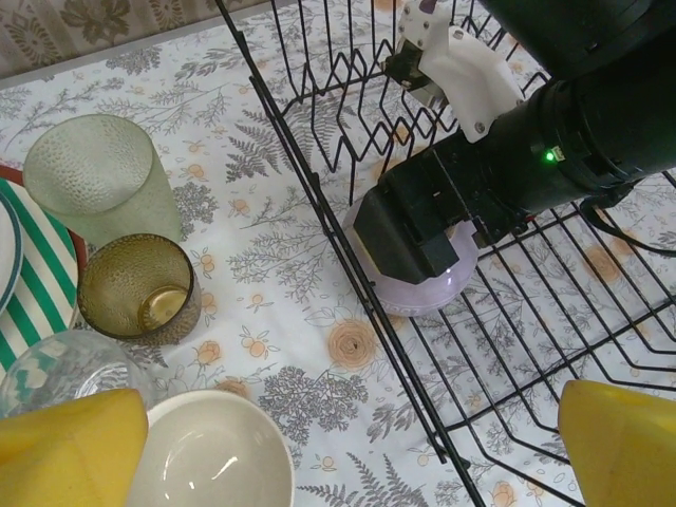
Query: alignment move for the cream cup at (216, 453)?
Result: left 3.8 inches and down 7.6 inches
Query: how far the pale-green cup at (95, 175) from gripper fingers
Result: ~11.7 inches
Query: left or right to line up w/ the amber cup at (137, 290)?
Result: left
Query: How far past the fingertips, in the pointing direction, is the cream cup at (216, 453)?
Result: ~5.4 inches
Query: What is the remaining forward travel for the fingers to reach the amber cup at (137, 290)?
Result: ~8.4 inches
